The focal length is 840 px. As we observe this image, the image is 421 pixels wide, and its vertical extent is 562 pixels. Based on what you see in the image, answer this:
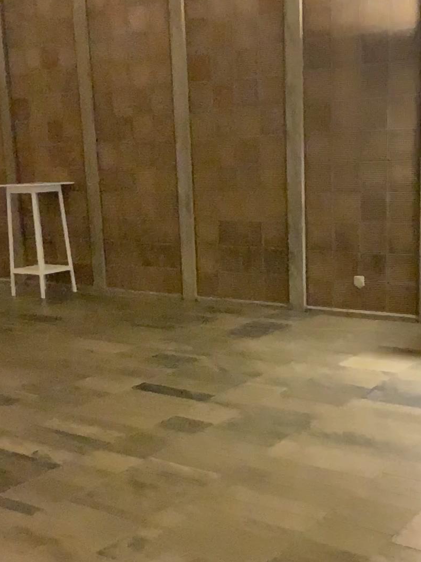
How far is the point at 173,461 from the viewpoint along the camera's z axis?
4068 millimetres

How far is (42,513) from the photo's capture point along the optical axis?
11.6 feet

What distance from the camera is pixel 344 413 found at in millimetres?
4667

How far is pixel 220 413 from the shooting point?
15.6 feet
